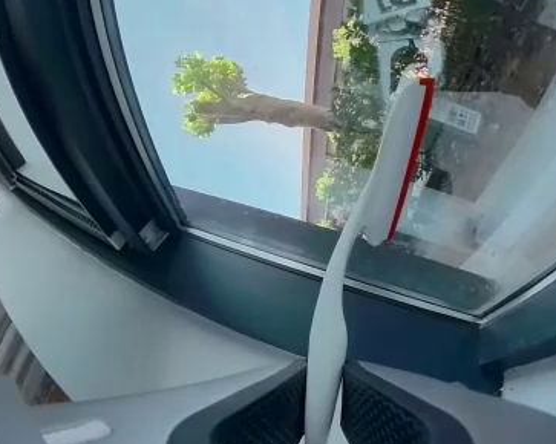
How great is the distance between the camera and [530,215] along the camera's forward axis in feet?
0.517

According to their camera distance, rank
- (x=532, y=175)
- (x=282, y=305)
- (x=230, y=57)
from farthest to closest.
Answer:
(x=282, y=305) → (x=230, y=57) → (x=532, y=175)

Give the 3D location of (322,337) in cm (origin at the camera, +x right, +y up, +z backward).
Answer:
(1.8, -5.1, -9.3)

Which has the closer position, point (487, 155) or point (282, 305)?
point (487, 155)

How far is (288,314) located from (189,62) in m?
0.354

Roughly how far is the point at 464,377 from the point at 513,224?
0.794 feet

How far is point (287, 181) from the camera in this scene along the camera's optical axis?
0.300 metres

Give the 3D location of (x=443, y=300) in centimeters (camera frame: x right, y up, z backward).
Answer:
(26.2, -12.4, -29.3)

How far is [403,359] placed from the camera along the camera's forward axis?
0.264m

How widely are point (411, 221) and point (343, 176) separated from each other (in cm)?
9.9

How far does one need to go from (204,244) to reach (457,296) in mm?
445

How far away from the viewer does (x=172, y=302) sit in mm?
393

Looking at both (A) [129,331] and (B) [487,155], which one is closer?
(B) [487,155]

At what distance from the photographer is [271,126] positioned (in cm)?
25.4

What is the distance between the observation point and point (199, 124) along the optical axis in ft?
0.972

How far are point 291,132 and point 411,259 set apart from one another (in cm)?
23.1

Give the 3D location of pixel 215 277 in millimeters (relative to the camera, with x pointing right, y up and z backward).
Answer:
(-108, -92, -388)

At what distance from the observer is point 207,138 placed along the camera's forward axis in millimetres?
307

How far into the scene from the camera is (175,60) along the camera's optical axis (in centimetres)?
24.3

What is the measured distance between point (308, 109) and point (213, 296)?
1.005 feet

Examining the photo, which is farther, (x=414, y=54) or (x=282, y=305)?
(x=282, y=305)

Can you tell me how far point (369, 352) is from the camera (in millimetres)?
278

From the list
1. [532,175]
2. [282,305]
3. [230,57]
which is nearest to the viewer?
[532,175]
